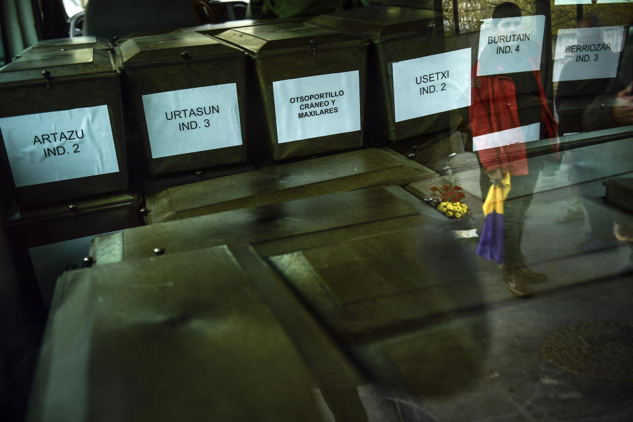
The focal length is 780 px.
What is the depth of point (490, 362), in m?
1.309
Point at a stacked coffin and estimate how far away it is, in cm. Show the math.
Location: (303, 88)
Edges: (271, 24), (333, 151)
Size in pixels = sqrt((333 - 271)^2 + (151 - 24)^2) = 141 px
Actual size ≈ 40.0 cm
Distance from the camera = focal length * actual size / size in pixels = 780 * 40.0 / 141 = 221.3 cm
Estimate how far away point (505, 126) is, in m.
2.074
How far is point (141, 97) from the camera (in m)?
2.076
